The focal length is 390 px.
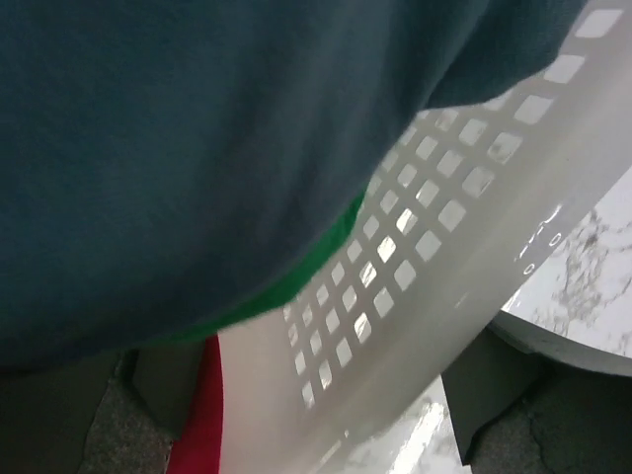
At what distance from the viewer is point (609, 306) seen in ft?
0.731

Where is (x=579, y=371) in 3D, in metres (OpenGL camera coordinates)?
(0.042, -0.021, -0.062)

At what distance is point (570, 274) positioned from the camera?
21.3 centimetres

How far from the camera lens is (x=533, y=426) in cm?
7.5

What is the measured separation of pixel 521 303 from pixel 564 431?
0.171m

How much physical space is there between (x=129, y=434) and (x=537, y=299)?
21.4 centimetres

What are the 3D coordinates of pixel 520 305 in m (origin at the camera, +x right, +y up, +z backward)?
(0.115, -0.039, -0.221)

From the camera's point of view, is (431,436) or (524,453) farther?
(431,436)

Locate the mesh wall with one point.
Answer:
[474,227]

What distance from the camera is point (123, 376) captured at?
85mm

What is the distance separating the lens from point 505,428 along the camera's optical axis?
0.086 m

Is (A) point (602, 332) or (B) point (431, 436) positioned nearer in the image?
(A) point (602, 332)

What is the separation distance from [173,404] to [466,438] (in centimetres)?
8.5

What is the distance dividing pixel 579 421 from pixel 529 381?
0.014m

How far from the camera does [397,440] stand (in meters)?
0.262

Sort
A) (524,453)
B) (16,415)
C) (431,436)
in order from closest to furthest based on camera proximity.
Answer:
(16,415) → (524,453) → (431,436)

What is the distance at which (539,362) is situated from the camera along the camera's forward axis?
0.238ft

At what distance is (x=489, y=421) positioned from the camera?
9.4 centimetres
